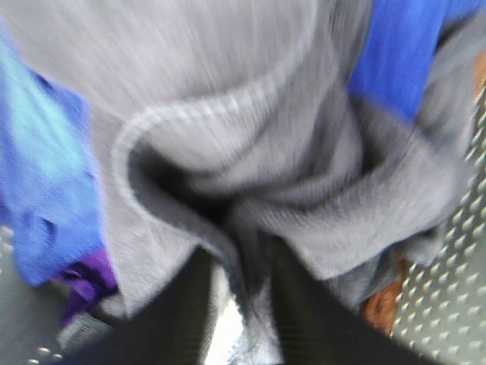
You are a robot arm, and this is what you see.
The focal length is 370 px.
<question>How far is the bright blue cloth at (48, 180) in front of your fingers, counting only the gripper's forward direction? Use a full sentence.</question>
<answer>The forward offset of the bright blue cloth at (48, 180) from the gripper's fingertips along the gripper's pointing direction is 4.1 inches.</answer>
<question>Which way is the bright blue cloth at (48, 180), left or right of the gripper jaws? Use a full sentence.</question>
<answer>Horizontally, the bright blue cloth at (48, 180) is offset from the gripper to the left.</answer>
